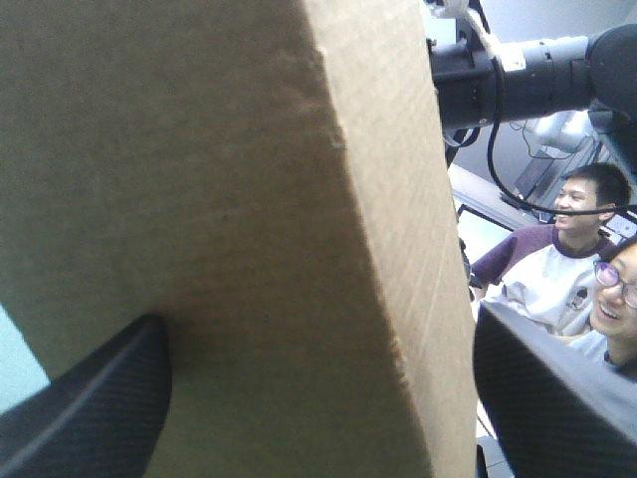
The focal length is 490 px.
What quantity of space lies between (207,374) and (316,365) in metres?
0.028

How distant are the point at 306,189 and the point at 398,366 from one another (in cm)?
4.4

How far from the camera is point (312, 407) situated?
0.378ft

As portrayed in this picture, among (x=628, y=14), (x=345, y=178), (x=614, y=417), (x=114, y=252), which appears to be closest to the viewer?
(x=614, y=417)

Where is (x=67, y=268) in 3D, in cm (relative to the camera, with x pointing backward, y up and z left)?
(-11.7, -1.3, 5.8)

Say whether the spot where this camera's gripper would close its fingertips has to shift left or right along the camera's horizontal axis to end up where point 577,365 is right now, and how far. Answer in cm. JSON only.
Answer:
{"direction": "right", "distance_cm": 4.5}

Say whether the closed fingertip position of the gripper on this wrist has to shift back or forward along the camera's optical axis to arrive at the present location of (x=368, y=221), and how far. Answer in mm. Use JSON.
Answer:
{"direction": "back", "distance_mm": 24}

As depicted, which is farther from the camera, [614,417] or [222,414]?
[222,414]

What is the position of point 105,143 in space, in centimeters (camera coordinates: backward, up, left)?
(-10.1, 1.4, 4.3)

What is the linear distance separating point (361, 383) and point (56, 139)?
3.27 inches

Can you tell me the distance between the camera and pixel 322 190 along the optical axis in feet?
0.303

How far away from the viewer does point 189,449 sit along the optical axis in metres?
0.132

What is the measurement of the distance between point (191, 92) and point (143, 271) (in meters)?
0.044

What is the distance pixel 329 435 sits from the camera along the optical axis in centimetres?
11.7

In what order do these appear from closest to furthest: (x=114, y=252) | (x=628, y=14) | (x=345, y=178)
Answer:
(x=345, y=178), (x=114, y=252), (x=628, y=14)

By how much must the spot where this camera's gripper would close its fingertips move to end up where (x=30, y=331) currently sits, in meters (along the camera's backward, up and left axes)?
(-0.009, 0.001, 0.075)

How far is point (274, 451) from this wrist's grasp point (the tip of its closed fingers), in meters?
0.031

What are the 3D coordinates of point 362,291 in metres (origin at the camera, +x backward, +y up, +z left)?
(-0.099, -0.015, -0.010)

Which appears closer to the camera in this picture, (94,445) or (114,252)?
(94,445)

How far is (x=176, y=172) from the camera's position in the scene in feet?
0.325

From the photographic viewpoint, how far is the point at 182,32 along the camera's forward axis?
88mm

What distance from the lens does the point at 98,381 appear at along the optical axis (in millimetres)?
86

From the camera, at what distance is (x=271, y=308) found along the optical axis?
0.107 meters

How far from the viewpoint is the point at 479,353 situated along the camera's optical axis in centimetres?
11.6

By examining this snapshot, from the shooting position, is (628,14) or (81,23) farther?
(628,14)

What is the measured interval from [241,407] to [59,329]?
0.165ft

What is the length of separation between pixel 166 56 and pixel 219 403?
0.270ft
